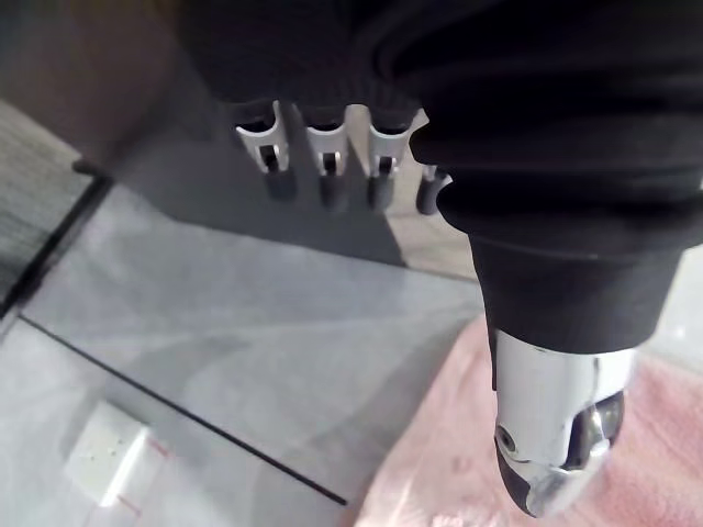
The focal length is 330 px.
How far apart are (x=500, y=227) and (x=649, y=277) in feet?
0.11

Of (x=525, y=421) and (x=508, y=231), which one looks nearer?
(x=508, y=231)

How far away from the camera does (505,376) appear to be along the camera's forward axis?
0.10m

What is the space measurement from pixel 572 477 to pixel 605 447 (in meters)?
0.02

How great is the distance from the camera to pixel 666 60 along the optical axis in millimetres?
45

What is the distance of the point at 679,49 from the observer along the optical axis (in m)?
0.04

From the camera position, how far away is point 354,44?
66 millimetres

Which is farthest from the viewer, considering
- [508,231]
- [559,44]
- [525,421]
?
[525,421]

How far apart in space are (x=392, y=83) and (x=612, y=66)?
39mm

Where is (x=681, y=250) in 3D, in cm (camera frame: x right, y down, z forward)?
(6.1, -0.4, 6.3)

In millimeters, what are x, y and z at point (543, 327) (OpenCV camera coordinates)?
(45, 13, 82)

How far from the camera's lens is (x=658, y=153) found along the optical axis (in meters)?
0.05

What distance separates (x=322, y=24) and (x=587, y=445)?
5.05 inches

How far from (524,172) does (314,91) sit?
0.177 ft

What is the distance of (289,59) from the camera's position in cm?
7.4

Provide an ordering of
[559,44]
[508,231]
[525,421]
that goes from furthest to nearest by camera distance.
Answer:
[525,421] > [508,231] > [559,44]

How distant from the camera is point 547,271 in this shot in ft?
0.24

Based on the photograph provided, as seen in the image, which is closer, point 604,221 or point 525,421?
point 604,221

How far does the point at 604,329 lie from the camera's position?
0.08 metres

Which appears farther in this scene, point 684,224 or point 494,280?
point 494,280

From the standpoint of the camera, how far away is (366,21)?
60mm

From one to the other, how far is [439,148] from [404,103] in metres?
0.02

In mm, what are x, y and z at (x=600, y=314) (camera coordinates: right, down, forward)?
(53, 9, 74)
